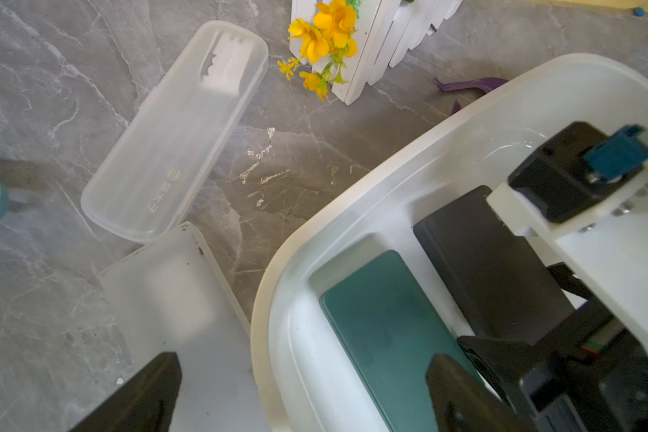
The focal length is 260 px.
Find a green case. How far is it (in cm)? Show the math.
Location: (392, 331)
Opposite edges: (364, 384), (452, 335)
Apparent span = √((452 − 364)² + (384 − 335)²) = 101 px
Real span ≈ 7.2 cm
Depth = focal length × real span / apparent span = 260 × 7.2 / 101 = 18.5 cm
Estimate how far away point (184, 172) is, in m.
0.229
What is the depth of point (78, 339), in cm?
19.1
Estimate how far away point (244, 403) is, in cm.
16.6
